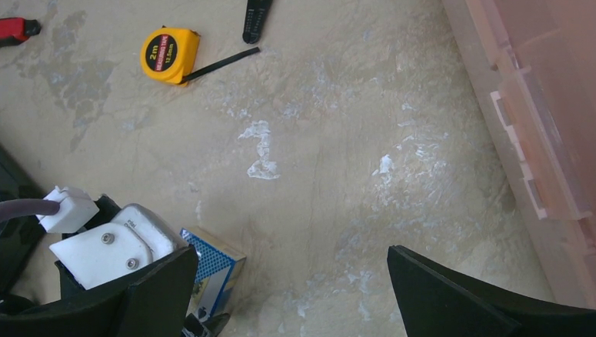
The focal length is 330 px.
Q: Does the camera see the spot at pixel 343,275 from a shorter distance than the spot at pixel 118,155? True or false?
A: True
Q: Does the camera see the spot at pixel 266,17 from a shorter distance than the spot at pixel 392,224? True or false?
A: False
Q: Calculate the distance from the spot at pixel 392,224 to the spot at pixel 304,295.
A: Just about 10 cm.
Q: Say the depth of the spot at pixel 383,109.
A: Its depth is about 29 cm.
